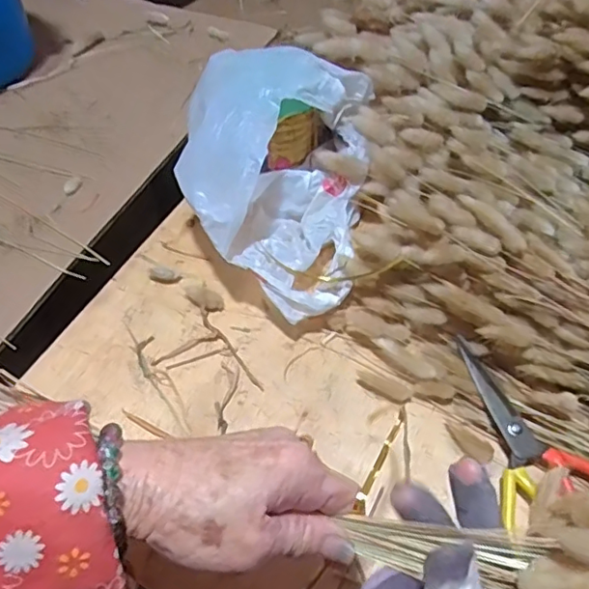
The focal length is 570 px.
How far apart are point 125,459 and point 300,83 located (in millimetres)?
366

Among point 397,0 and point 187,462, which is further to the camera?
point 397,0

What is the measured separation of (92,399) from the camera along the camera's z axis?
465mm

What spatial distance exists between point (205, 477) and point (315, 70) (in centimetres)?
39.7

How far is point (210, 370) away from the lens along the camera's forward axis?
48.1 centimetres

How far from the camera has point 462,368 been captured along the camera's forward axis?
0.454m

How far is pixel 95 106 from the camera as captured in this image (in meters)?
0.665

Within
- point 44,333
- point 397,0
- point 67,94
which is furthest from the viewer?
point 397,0

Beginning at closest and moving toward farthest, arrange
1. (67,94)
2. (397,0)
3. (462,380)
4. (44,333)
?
(462,380) → (44,333) → (67,94) → (397,0)

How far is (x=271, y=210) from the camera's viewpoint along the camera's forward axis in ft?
1.776

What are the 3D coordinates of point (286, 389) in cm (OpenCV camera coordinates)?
(-0.7, 7.8, 46.9)

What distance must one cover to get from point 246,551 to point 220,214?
0.290 metres

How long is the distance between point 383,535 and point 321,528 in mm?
31

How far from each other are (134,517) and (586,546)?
7.38 inches

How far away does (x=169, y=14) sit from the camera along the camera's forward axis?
0.772m

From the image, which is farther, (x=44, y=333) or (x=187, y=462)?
(x=44, y=333)

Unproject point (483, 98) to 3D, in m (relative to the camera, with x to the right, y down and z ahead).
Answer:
(0.192, -0.200, 0.581)

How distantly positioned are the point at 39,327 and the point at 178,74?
38.1 centimetres

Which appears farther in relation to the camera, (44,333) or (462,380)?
(44,333)

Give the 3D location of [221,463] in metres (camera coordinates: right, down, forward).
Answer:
(-0.033, 0.077, 0.259)

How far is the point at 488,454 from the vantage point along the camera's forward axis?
0.426 metres

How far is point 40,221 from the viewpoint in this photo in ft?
1.811

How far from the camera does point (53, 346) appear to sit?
495mm
